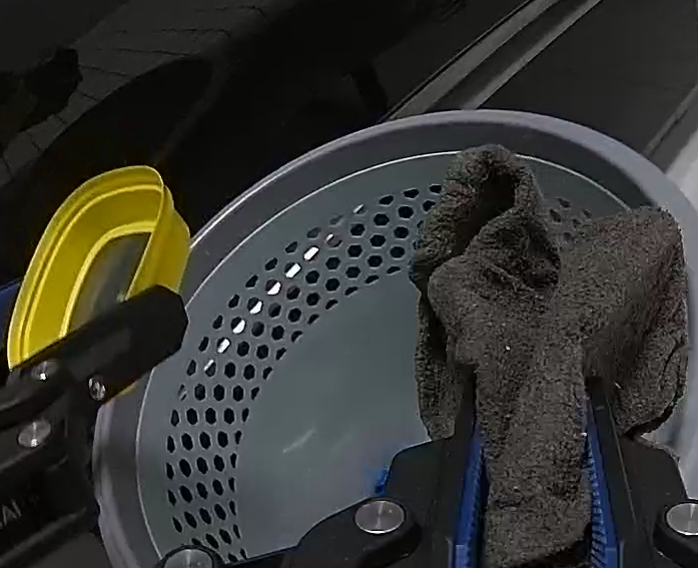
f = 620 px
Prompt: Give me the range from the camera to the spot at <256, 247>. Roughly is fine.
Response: 13 inches

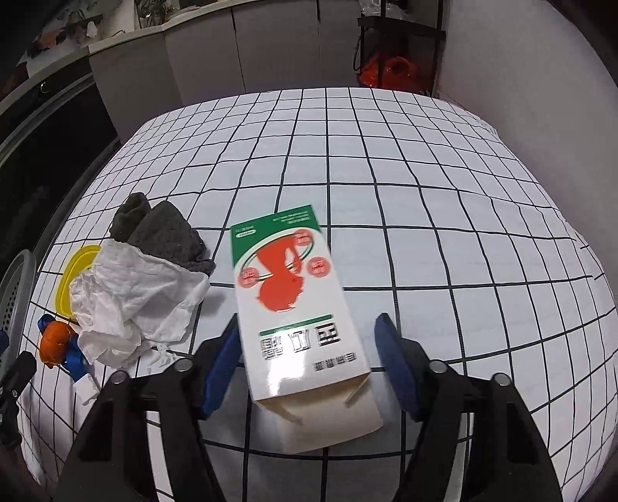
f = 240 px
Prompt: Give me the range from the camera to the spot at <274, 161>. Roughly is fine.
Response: 8 inches

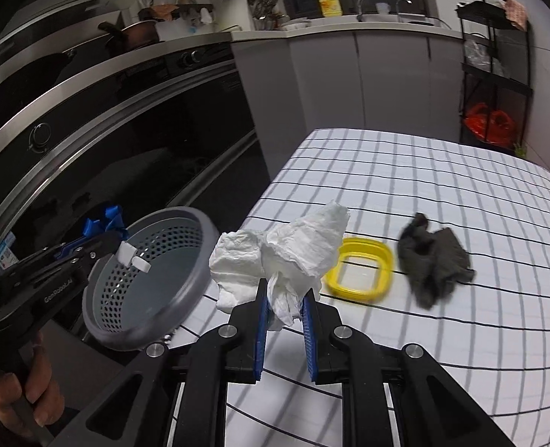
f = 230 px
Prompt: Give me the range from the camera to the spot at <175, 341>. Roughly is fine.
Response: 9 inches

